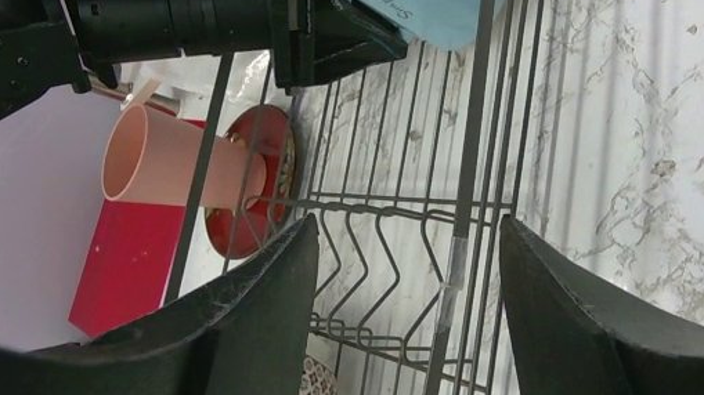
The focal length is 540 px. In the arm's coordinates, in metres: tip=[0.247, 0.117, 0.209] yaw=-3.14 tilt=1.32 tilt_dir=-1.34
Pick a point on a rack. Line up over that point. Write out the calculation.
Rack: at (412, 144)
Spot straight below the gripper: (650, 294)
Gap right in the image ≈ -0.164 m
Gap up in the image ≈ 0.129 m
Image right, in the arm's axes = (cos(yaw), sin(yaw)) = (cos(-3.14), sin(-3.14)) = (-1.000, -0.002)
Image up, in the arm's axes = (-sin(yaw), cos(yaw)) = (0.002, -1.000)
Move = gap right × image right + gap up × image up = -0.164 × (-1.000, -0.002) + 0.129 × (0.002, -1.000) = (0.164, -0.129) m
New position = tip + move = (0.247, 0.117) + (0.164, -0.129) = (0.411, -0.012) m
Distance to move = √(0.164² + (-0.129)²) = 0.209 m
Already lined up (within 0.02 m)? 0.209 ≥ 0.02, so no
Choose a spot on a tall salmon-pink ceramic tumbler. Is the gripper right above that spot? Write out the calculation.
Tall salmon-pink ceramic tumbler: at (151, 151)
Spot straight below the gripper: (650, 294)
Gap right in the image ≈ -0.335 m
Gap up in the image ≈ 0.130 m
Image right, in the arm's axes = (cos(yaw), sin(yaw)) = (cos(-3.14), sin(-3.14)) = (-1.000, -0.002)
Image up, in the arm's axes = (-sin(yaw), cos(yaw)) = (0.002, -1.000)
Move = gap right × image right + gap up × image up = -0.335 × (-1.000, -0.002) + 0.130 × (0.002, -1.000) = (0.335, -0.129) m
New position = tip + move = (0.247, 0.117) + (0.335, -0.129) = (0.582, -0.012) m
Distance to move = √(0.335² + (-0.129)²) = 0.359 m
Lined up (within 0.02 m)? 0.359 ≥ 0.02, so no
